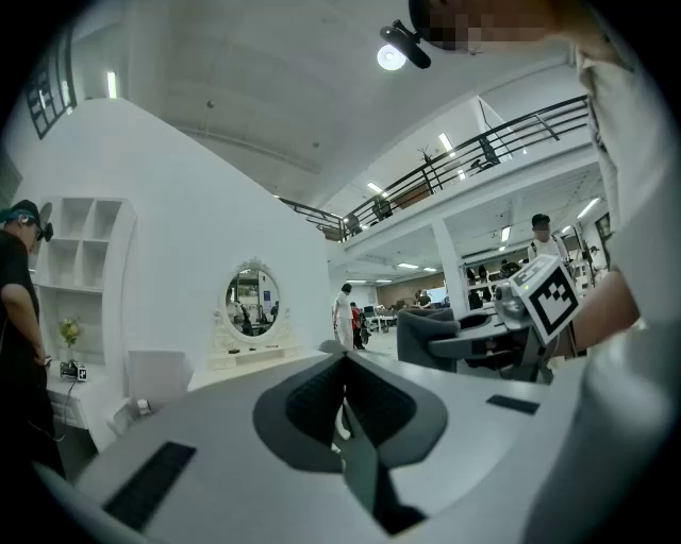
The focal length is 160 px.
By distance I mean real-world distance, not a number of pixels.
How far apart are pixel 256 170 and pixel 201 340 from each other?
5.36 metres

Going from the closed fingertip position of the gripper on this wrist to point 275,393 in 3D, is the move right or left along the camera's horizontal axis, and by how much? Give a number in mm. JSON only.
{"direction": "left", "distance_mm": 37}

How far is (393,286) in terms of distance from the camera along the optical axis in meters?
6.11

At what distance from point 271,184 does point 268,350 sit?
18.188ft

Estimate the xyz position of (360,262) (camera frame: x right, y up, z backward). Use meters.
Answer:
(0.620, 0.269, -4.876)

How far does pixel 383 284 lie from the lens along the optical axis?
242.91 inches

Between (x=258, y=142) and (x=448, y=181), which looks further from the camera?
(x=258, y=142)

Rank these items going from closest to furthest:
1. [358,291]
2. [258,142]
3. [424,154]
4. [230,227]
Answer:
[230,227] < [424,154] < [258,142] < [358,291]

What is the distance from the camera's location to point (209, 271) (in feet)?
3.42

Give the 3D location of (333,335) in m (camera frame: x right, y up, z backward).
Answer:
(-0.067, -0.678, -1.643)

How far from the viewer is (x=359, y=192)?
493.5 centimetres

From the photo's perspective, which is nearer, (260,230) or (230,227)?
(230,227)

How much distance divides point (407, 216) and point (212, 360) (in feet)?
10.81

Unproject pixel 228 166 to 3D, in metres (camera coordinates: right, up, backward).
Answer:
(-1.161, 1.102, -1.297)

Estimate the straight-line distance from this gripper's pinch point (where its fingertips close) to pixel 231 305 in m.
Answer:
1.34

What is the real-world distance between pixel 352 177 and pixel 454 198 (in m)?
3.24

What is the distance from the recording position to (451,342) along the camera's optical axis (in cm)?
15.5

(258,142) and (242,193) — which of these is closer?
(242,193)

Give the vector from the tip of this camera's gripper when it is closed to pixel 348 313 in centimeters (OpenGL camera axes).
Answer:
(16.0, -77.8, -297.8)

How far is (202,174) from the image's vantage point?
110.4 cm

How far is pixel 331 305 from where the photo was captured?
1734 millimetres

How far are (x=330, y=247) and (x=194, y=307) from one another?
3265 millimetres

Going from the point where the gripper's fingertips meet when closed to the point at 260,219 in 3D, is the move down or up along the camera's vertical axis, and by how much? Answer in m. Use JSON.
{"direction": "up", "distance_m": 0.560}

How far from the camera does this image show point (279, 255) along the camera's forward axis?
1.47m

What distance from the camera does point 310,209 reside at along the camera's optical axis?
3769mm

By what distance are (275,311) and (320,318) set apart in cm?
47.1

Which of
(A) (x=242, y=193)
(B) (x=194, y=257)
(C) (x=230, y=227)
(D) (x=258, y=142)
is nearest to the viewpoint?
(B) (x=194, y=257)
